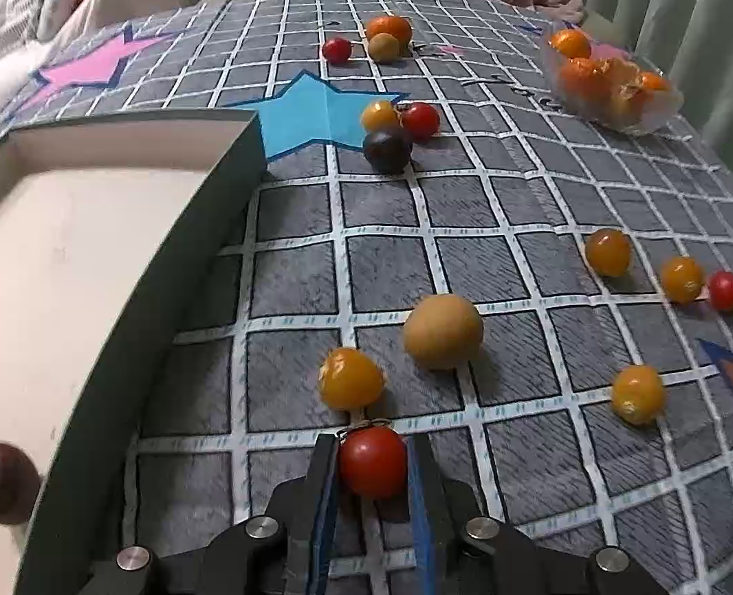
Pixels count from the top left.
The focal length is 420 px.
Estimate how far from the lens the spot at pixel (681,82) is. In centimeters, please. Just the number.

60.7

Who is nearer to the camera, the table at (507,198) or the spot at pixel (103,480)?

spot at pixel (103,480)

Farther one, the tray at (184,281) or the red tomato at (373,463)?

tray

